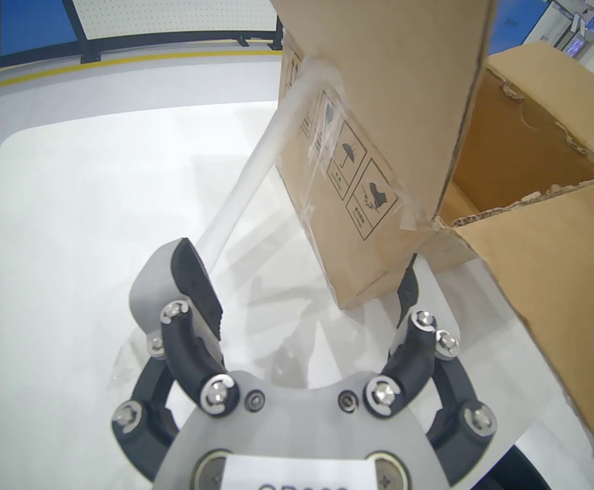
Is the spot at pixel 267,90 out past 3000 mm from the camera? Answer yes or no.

No.

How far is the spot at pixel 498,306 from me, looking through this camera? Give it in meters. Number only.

0.281

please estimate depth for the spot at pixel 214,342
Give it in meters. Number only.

0.089

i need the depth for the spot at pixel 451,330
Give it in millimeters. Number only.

83

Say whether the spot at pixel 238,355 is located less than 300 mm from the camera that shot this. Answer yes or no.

Yes.

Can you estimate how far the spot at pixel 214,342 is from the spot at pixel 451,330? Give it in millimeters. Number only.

94

